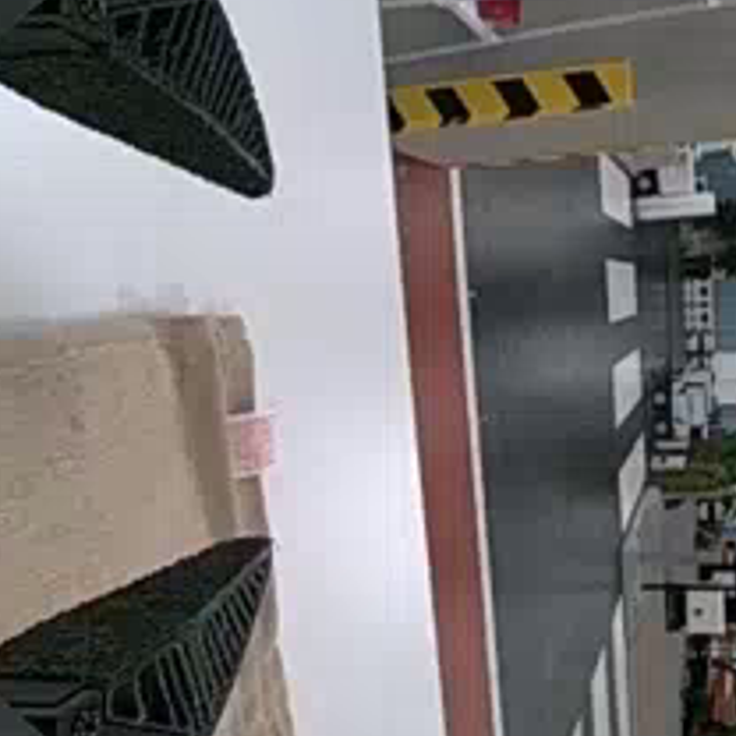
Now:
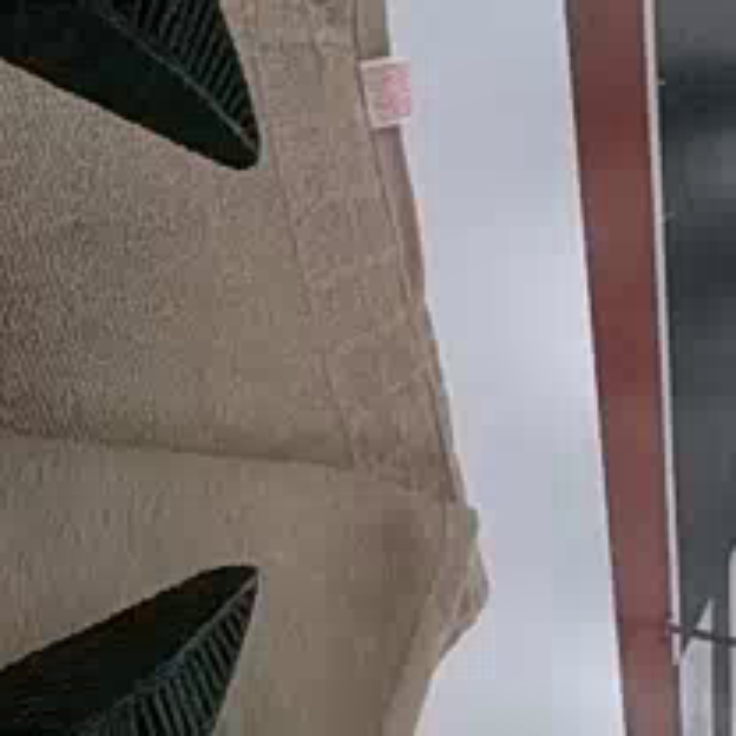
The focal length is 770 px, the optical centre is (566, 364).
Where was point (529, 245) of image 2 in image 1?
[369, 524]
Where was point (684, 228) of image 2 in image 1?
[499, 427]
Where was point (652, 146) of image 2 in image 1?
[466, 351]
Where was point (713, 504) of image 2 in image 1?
[539, 710]
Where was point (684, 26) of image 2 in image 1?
[490, 240]
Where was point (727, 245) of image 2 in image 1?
[540, 441]
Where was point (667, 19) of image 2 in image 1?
[476, 236]
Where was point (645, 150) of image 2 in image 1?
[459, 355]
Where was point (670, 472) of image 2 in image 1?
[494, 681]
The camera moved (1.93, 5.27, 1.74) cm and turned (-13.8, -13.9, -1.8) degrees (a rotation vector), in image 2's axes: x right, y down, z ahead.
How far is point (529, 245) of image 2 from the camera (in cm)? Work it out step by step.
In image 1: (369, 524)
Lens distortion: small
With the camera's turn undone = (369, 524) rotated by (13.8, 13.9, 1.8) degrees = (561, 330)
Disparity in y = 330 - 245 = 85 px
Pixels from centre = 330 - 364 = -34 px
Depth = (focal length * move down - pixels from centre * move ahead) / disparity = (770 * 5.27 - (-34) * 1.74) / 85 = (4057.9 - (-59.16)) / 85 = 4117.06 / 85 = 48.4 cm
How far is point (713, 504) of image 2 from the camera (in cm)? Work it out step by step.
In image 1: (539, 710)
Lens distortion: small
With the camera's turn undone = (539, 710) rotated by (13.8, 13.9, 1.8) degrees = (716, 511)
Disparity in y = 511 - 504 = 7 px, too small to triangulate
Depth ~ 413.5 cm
